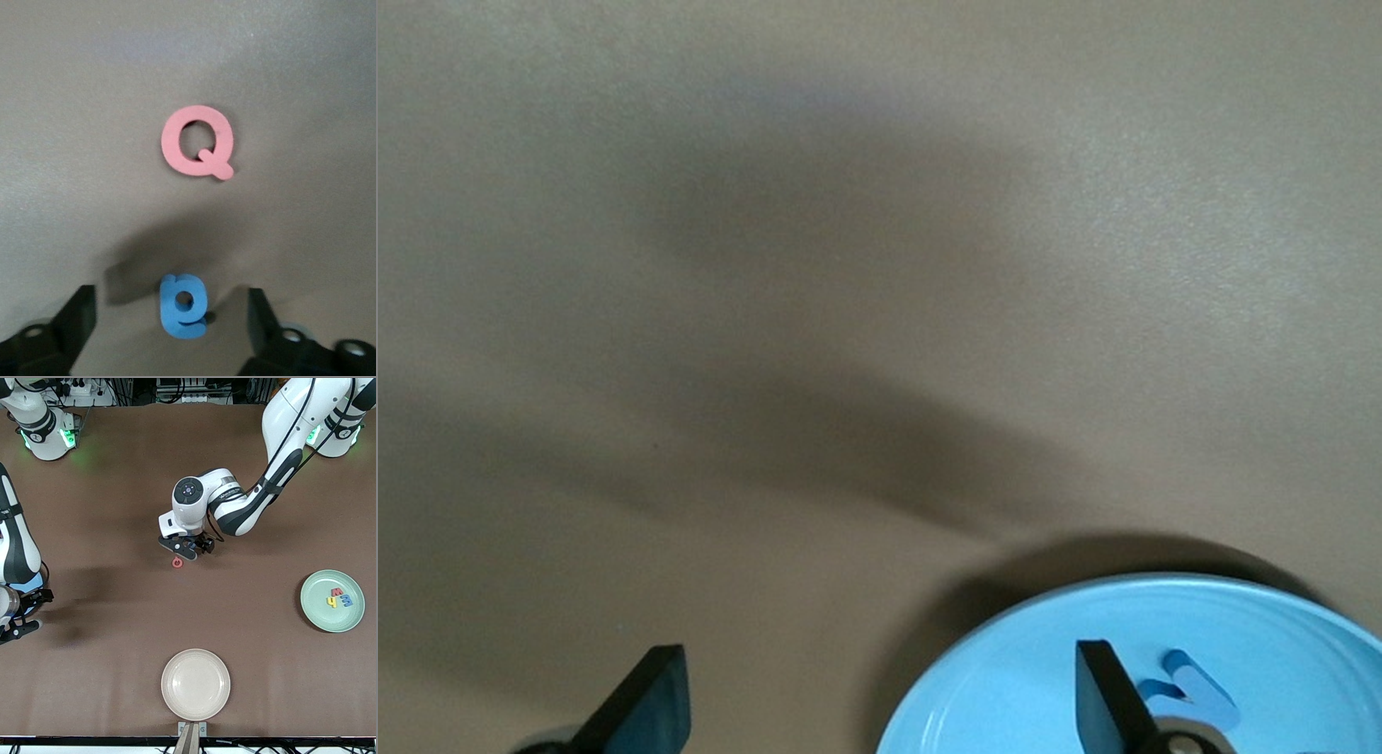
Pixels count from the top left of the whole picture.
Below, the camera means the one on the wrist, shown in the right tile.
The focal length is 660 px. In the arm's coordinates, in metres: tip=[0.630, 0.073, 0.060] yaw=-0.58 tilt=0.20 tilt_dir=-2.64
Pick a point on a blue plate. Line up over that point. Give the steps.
Blue plate: at (1059, 733)
Where the gripper would land: (910, 534)
Gap right in the picture ≈ 0.053 m
Gap up in the picture ≈ -0.078 m
Picture right, in the arm's axes = (cos(yaw), sin(yaw)) = (cos(-0.58), sin(-0.58)) = (0.836, -0.548)
Picture up, in the arm's axes = (-sin(yaw), cos(yaw)) = (0.548, 0.836)
Move = gap right × picture right + gap up × picture up = 0.053 × (0.836, -0.548) + (-0.078) × (0.548, 0.836) = (0.002, -0.094) m
New position = tip + move = (0.630, 0.073) + (0.002, -0.094) = (0.632, -0.021) m
Length of the move = √(0.002² + (-0.094)²) = 0.094 m
Lined up before the move (within 0.02 m)? 0.094 ≥ 0.02, so no
